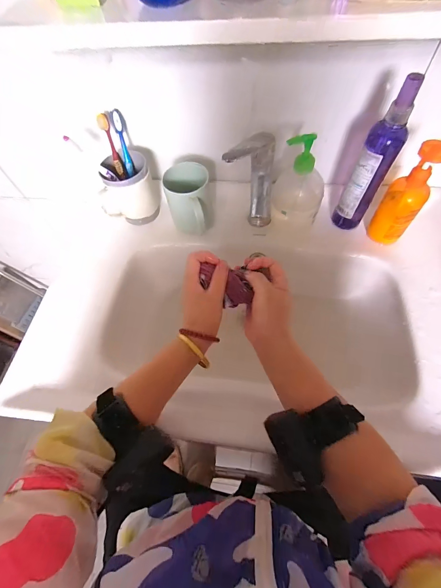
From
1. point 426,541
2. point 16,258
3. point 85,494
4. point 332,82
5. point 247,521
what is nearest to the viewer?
point 426,541

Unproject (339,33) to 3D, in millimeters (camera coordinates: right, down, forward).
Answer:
(110, -240, 260)

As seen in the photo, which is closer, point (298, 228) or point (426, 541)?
point (426, 541)

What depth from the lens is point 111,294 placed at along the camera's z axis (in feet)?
1.60

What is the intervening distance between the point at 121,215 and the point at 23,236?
0.66 metres

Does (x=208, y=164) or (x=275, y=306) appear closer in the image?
(x=275, y=306)

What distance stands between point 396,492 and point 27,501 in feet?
1.07

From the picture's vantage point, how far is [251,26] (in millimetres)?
261

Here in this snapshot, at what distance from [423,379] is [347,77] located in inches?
17.50

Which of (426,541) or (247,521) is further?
(247,521)

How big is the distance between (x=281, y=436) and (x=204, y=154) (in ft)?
1.65

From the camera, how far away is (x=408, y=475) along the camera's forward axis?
0.27m

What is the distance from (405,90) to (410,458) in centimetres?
43.3

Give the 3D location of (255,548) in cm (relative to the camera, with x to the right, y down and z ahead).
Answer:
(3.5, 25.3, 28.1)

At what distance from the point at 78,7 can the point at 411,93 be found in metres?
0.39

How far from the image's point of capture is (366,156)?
402mm

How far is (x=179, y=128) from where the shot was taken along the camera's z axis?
520 mm

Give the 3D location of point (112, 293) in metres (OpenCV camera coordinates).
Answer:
(-0.188, 0.000, 0.491)

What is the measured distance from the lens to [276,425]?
29.4 cm

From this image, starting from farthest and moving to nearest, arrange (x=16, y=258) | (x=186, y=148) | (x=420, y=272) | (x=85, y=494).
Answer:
(x=16, y=258)
(x=186, y=148)
(x=420, y=272)
(x=85, y=494)

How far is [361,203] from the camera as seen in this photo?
462 millimetres

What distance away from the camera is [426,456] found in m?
0.33

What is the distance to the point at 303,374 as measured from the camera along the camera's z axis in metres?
0.33
